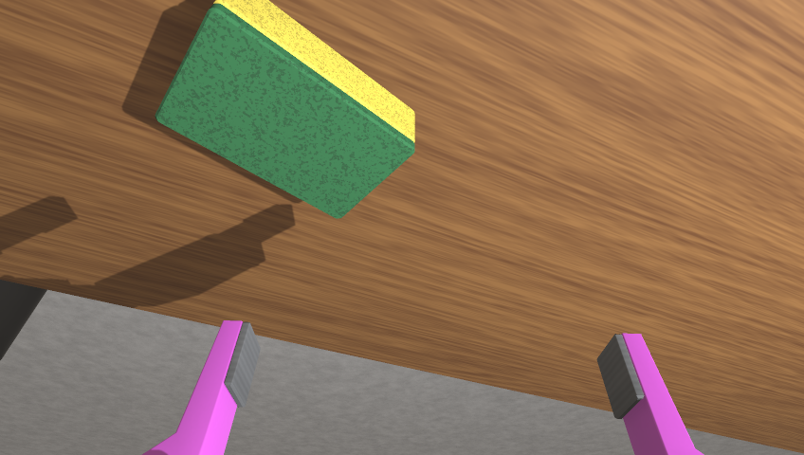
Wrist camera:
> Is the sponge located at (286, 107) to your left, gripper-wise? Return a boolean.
true
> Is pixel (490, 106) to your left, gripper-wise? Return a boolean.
false
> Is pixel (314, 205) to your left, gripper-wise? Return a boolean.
true
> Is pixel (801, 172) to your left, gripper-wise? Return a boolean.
false
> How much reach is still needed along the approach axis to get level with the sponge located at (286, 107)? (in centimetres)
Approx. 10.0 centimetres.
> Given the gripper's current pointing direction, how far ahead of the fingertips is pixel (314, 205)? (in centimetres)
10.2 centimetres.
